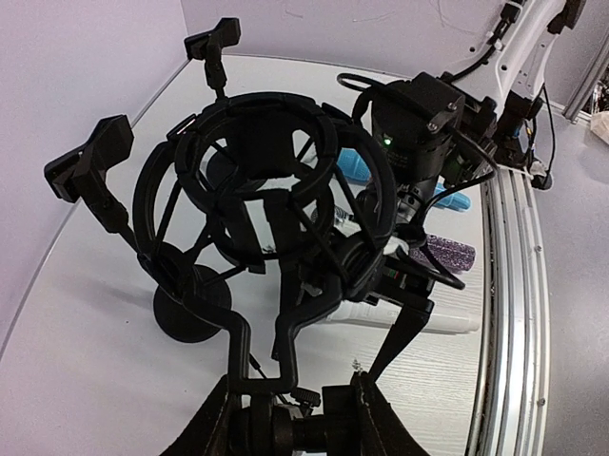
3D dist pixel <29, 360> to pixel <252, 79> (millimetres)	716
distance from camera to pixel <346, 282> (millimetres)	99
farther one between pixel <368, 313> and pixel <49, 230>	pixel <49, 230>
viewer distance to pixel <152, 292> (millimetres)	427
pixel <225, 223> compared to pixel <29, 360>, nearer	pixel <225, 223>
pixel <368, 313>–pixel <225, 223> distance (millimetres)	313
distance from camera to pixel <252, 79> (millimetres)	691
